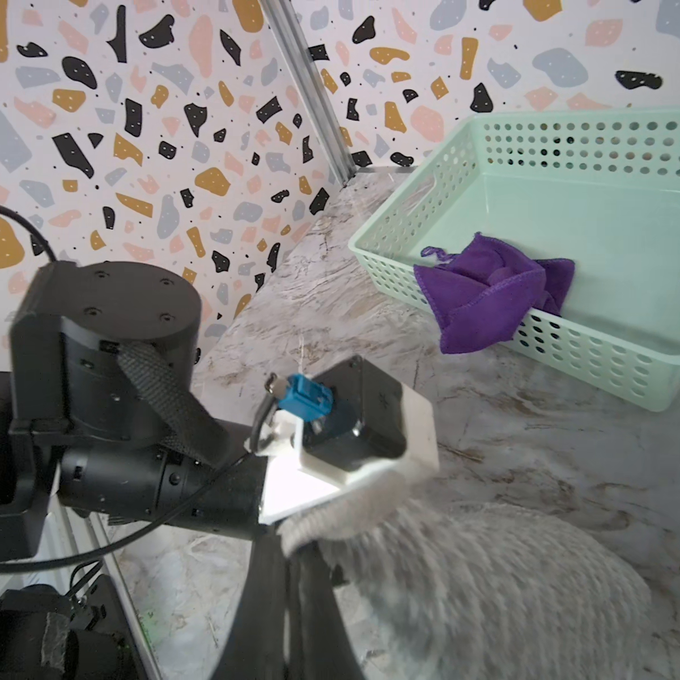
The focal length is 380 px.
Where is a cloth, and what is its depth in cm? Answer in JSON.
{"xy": [484, 287], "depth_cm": 34.2}
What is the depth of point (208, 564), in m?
0.411
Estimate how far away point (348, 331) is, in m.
0.510
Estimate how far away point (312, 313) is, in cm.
56.6
